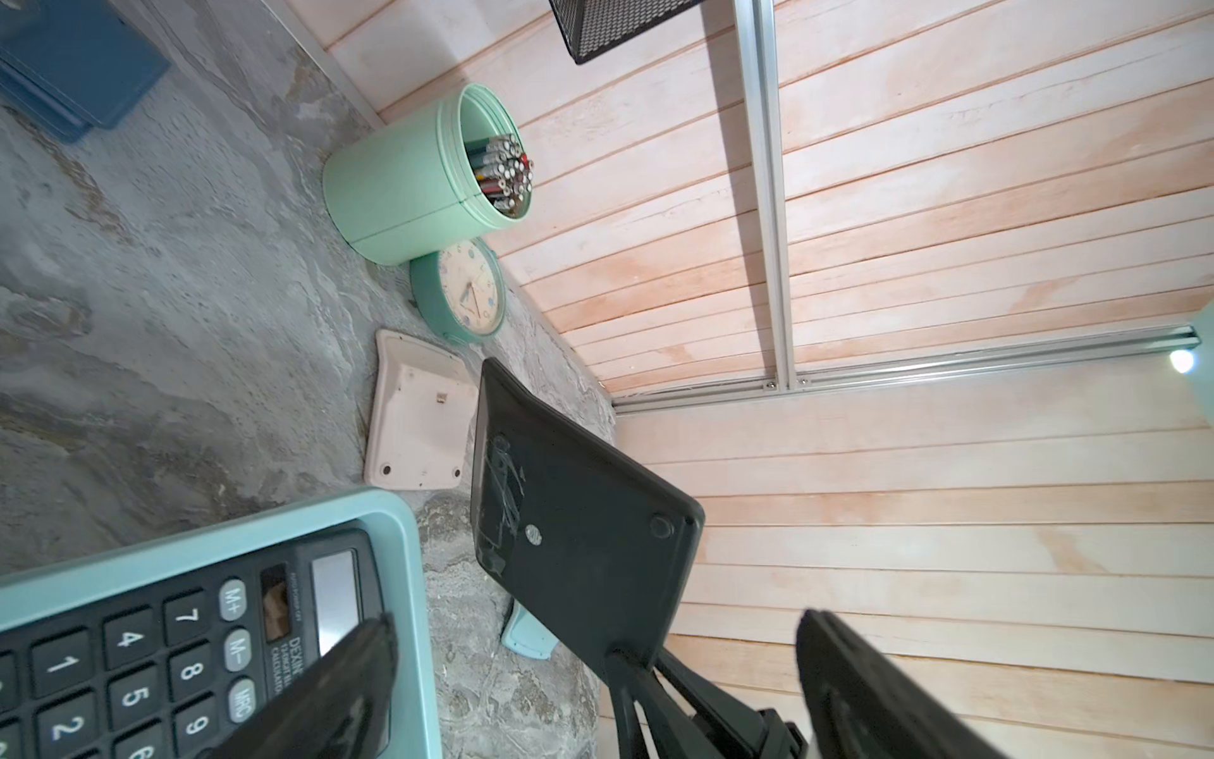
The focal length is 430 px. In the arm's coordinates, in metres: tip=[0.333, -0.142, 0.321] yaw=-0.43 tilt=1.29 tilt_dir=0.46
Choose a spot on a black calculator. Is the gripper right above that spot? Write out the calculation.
Black calculator: pixel (136, 675)
Where the gripper would land: (151, 603)
Error right in the image: about 0.004 m
Error up in the image: about -0.025 m
Image right, in the arm's axes = (cos(yaw), sin(yaw)) = (cos(-0.43), sin(-0.43)) = (0.909, -0.417)
Image up, in the arm's axes = (-sin(yaw), cos(yaw)) = (0.417, 0.909)
Move = error right * image right + error up * image up = 0.004 * (0.909, -0.417) + (-0.025) * (0.417, 0.909) = (-0.007, -0.024) m
Target = tip + move = (0.333, -0.142) + (-0.007, -0.024) = (0.326, -0.166) m
Distance to move = sqrt((-0.007)^2 + (-0.024)^2) = 0.025 m
Lined up (within 0.02 m)? 0.025 >= 0.02, so no
